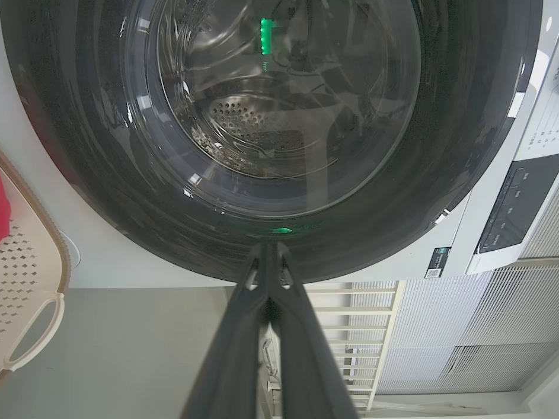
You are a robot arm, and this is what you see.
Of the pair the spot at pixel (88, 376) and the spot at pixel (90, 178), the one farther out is the spot at pixel (88, 376).
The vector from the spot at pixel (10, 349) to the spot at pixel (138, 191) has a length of 9.8 in.
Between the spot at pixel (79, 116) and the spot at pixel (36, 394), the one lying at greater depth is the spot at pixel (36, 394).
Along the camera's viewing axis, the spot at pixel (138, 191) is 13.5 in out.
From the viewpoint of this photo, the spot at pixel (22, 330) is 13.7 in away.
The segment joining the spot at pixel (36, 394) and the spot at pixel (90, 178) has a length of 18.4 in.
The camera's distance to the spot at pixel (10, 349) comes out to 12.9 in.
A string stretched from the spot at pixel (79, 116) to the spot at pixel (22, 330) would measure 11.3 in.
